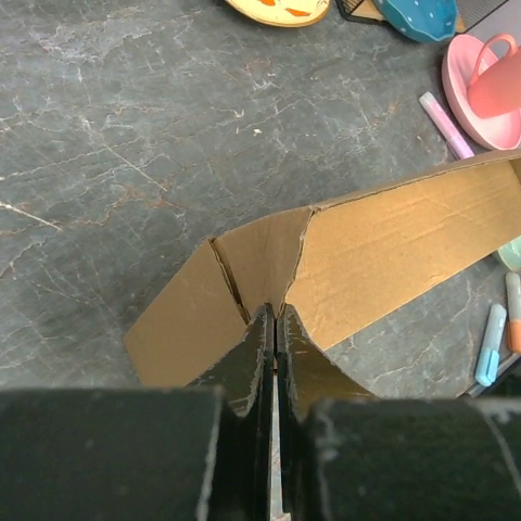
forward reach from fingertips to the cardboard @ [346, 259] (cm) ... 4.5
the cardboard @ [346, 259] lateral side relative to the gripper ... right
